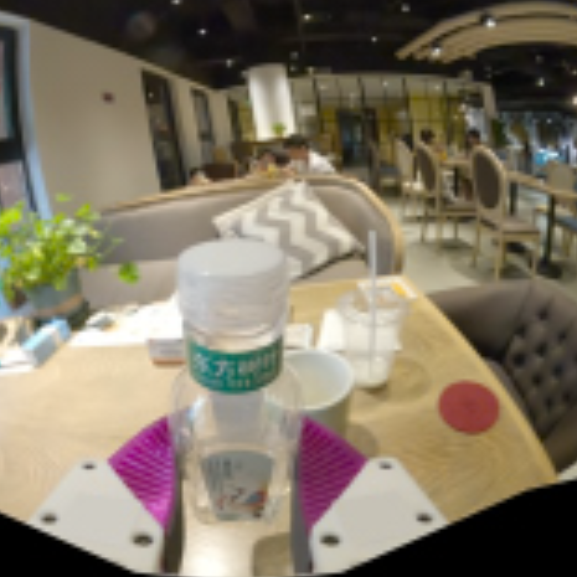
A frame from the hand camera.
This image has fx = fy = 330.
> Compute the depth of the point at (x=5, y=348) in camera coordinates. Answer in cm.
About 49.2cm
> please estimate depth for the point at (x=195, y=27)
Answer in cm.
About 332.0cm
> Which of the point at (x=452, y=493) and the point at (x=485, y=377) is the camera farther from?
The point at (x=485, y=377)
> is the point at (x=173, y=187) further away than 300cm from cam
Yes
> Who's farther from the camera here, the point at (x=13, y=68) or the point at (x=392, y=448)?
The point at (x=13, y=68)
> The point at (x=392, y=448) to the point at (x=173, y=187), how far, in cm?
About 435.0cm
